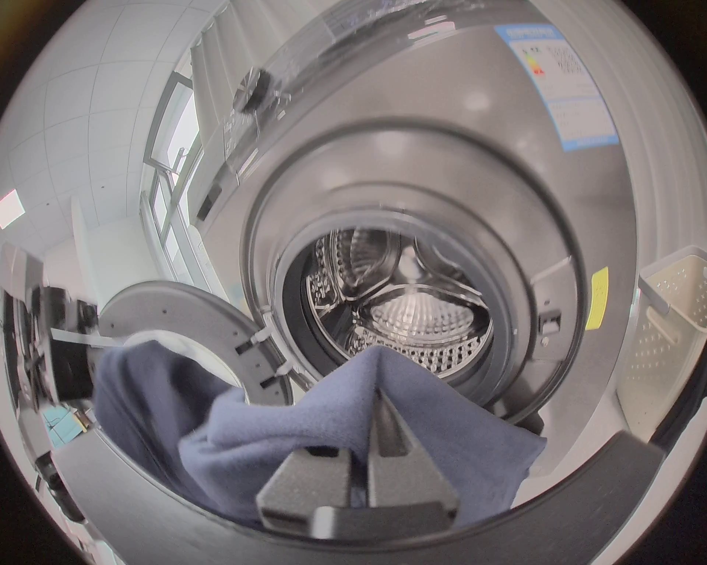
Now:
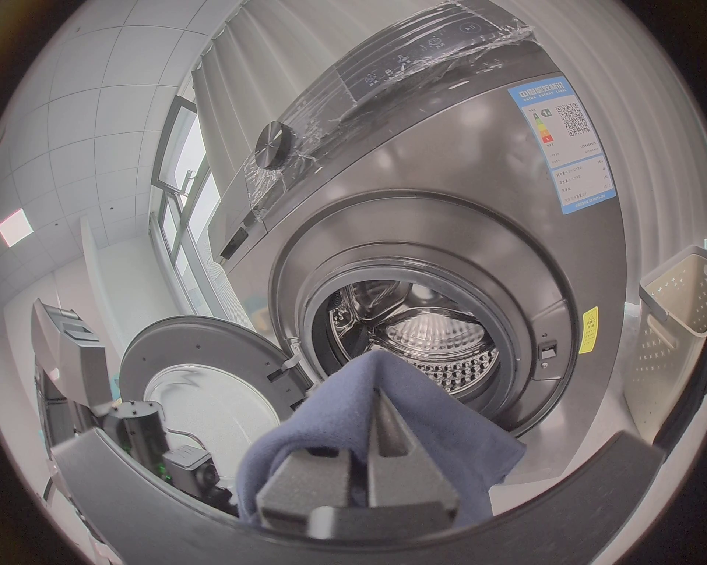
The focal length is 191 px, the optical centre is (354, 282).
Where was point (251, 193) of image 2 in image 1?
[227, 144]
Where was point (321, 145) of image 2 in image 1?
[297, 82]
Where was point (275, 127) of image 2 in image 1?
[255, 72]
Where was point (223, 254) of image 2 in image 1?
[199, 215]
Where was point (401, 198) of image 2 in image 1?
[382, 131]
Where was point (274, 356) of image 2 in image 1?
[243, 327]
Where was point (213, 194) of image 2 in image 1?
hidden
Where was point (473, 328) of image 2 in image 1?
[462, 313]
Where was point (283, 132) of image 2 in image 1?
[262, 76]
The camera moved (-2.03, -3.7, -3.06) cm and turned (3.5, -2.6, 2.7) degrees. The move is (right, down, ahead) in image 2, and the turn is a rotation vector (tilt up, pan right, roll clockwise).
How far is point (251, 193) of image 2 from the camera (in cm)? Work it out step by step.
In image 1: (227, 144)
Lens distortion: too large to triangulate
Depth ≈ 23.4 cm
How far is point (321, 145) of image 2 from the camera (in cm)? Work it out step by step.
In image 1: (297, 82)
Lens distortion: too large to triangulate
Depth ≈ 16.5 cm
